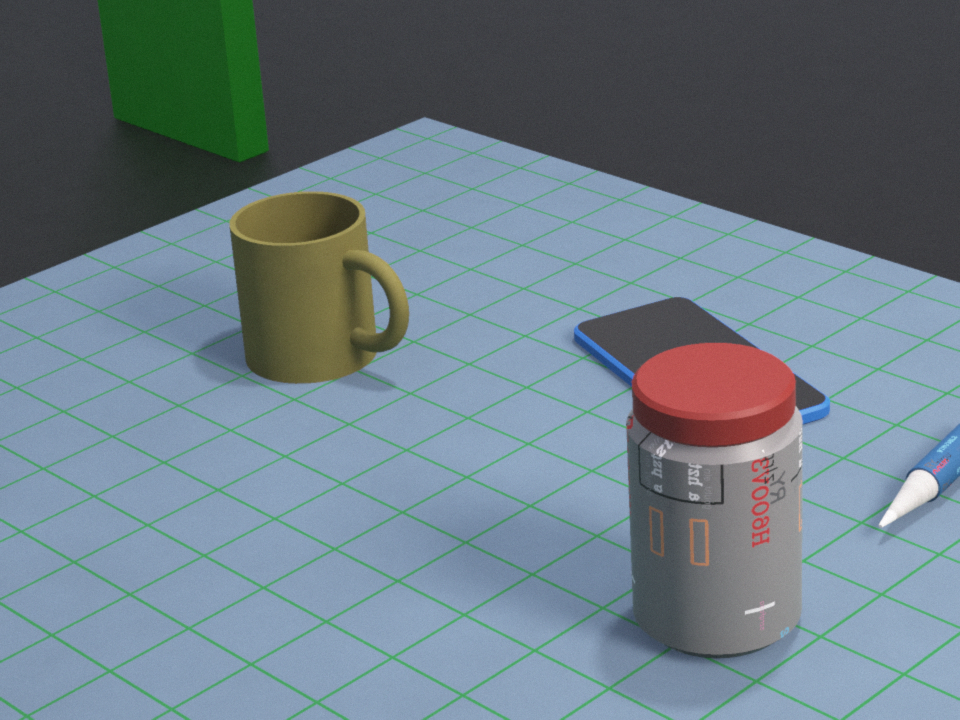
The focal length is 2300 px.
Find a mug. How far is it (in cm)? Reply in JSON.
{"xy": [311, 288], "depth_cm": 115.1}
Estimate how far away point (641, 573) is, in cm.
93.1
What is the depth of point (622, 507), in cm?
104.5
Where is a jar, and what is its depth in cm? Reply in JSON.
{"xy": [715, 499], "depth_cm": 89.2}
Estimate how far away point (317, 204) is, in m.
1.201
